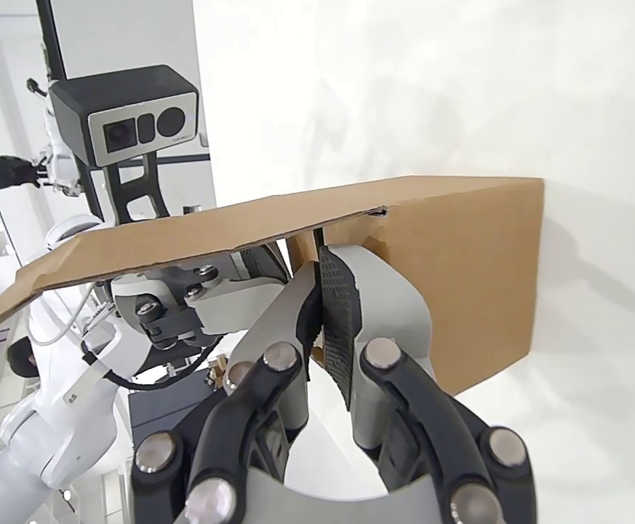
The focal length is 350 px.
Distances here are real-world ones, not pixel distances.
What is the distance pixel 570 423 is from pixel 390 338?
12.3 cm

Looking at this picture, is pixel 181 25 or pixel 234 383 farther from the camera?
pixel 181 25

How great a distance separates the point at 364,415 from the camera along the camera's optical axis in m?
0.082

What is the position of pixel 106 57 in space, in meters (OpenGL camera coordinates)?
(-0.417, 0.401, -0.708)

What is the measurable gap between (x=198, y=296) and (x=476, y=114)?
0.157 m

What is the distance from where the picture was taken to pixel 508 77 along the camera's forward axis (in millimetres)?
138

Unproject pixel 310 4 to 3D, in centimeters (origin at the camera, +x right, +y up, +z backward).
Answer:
(-0.7, 19.4, -26.3)

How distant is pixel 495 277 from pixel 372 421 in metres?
0.069

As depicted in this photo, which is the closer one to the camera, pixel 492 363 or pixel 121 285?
pixel 492 363

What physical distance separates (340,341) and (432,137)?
0.134 meters

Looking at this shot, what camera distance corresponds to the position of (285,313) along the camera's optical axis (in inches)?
3.93

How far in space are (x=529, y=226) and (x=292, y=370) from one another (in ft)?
0.372

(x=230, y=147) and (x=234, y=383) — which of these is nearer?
(x=234, y=383)

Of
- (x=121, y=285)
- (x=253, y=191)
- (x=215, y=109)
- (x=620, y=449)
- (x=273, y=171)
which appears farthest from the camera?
(x=215, y=109)

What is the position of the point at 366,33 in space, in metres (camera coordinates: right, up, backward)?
(0.029, 0.141, -0.213)

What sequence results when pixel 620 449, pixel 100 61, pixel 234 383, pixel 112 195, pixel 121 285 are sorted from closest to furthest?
1. pixel 234 383
2. pixel 620 449
3. pixel 121 285
4. pixel 112 195
5. pixel 100 61

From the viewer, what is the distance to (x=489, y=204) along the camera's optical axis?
0.359 ft

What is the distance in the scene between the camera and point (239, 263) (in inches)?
8.18

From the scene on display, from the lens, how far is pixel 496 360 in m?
0.133

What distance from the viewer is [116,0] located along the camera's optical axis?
0.671 m

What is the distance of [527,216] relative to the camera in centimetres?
13.3

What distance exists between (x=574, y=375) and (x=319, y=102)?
254mm

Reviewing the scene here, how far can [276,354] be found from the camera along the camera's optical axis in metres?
0.081
